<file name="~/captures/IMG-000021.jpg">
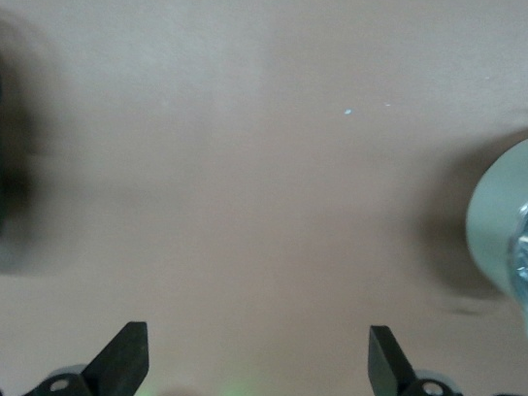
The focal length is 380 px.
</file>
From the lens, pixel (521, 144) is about 0.47 m away.
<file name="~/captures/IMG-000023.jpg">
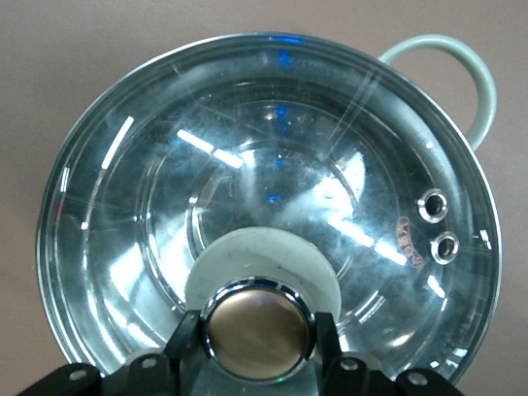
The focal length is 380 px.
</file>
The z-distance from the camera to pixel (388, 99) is 0.19 m.
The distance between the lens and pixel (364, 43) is 0.30 m.
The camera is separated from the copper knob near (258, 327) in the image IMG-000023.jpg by 0.15 m.
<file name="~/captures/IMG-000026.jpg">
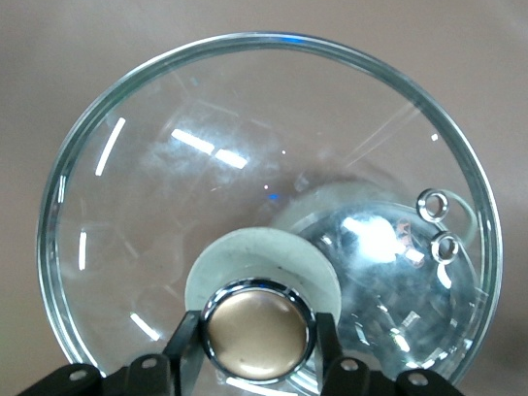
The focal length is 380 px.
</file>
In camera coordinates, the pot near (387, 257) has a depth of 0.20 m.
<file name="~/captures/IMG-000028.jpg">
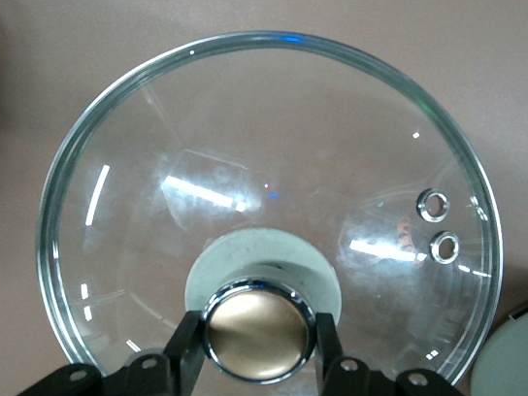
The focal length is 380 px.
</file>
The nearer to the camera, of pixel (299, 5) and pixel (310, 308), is pixel (310, 308).
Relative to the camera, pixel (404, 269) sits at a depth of 0.21 m.
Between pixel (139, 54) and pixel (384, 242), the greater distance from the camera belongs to pixel (139, 54).
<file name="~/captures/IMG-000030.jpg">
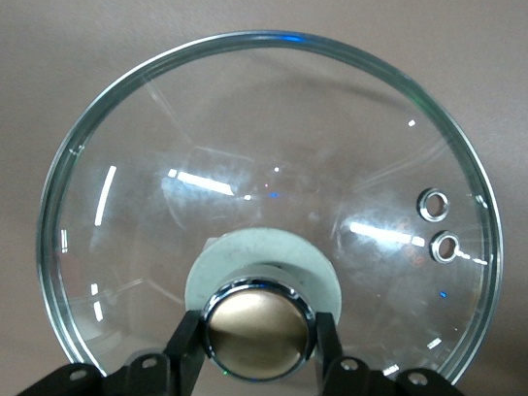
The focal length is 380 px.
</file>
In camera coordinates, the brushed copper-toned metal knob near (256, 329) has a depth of 0.14 m.
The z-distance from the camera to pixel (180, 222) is 0.25 m.
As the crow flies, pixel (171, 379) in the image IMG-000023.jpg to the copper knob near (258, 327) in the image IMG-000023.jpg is 0.05 m.
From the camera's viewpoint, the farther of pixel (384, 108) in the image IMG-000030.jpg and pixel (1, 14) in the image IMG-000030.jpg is pixel (1, 14) in the image IMG-000030.jpg.
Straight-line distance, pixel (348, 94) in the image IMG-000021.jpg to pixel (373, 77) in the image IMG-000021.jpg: 0.04 m.
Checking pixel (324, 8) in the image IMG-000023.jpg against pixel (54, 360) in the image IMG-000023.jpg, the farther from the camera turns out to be pixel (54, 360) in the image IMG-000023.jpg.
